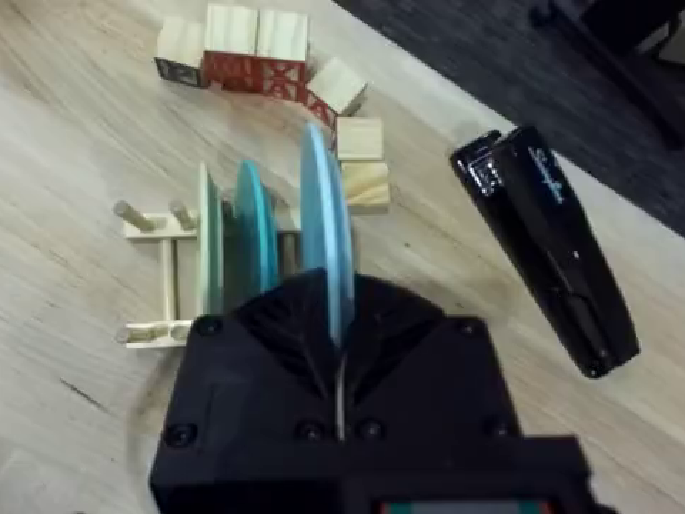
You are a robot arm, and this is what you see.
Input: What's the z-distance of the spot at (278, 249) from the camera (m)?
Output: Estimated at 0.346 meters.
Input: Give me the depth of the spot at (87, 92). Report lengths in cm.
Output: That's 34.4 centimeters.
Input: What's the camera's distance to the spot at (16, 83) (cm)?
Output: I'd estimate 33.8 centimeters.
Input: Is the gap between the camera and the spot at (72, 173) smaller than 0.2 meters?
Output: no
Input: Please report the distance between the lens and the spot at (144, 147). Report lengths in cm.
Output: 34.5 centimeters from the camera.
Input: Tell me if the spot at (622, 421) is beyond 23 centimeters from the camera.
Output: yes
